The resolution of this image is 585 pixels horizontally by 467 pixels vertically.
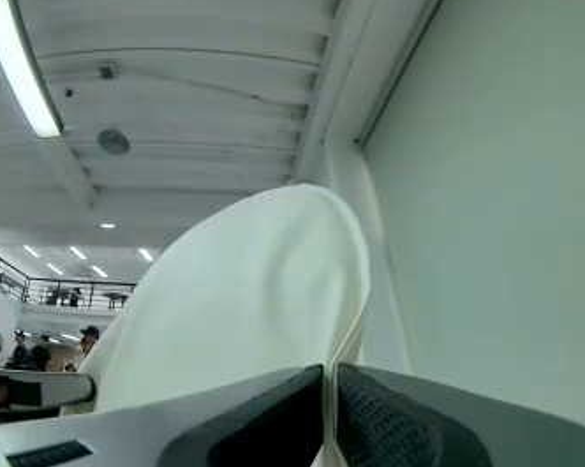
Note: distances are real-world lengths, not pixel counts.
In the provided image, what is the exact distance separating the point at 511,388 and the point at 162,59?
6.701ft

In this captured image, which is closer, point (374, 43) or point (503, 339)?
point (503, 339)

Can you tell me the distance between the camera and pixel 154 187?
224.8cm

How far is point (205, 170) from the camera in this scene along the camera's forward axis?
211.5 cm

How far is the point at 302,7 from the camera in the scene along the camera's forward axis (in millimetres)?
1111

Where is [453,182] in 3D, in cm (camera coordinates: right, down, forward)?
(52.1, -17.3, 76.7)

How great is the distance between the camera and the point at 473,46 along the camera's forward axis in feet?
2.103

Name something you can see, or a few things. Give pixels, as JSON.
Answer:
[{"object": "cushion", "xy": [236, 296]}]

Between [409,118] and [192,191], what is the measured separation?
6.247 feet

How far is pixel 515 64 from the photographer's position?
0.497 metres

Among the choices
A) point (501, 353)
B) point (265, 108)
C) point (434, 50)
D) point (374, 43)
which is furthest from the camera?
point (265, 108)

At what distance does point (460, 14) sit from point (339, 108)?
79.3 centimetres

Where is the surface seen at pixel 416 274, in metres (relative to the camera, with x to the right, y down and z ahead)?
(0.477, 0.157, 0.950)

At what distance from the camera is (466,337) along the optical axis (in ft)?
2.210

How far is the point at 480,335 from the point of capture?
0.619m

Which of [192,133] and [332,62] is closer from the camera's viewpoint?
[332,62]

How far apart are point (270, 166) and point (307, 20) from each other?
1.127m

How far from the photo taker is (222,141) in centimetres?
187.6
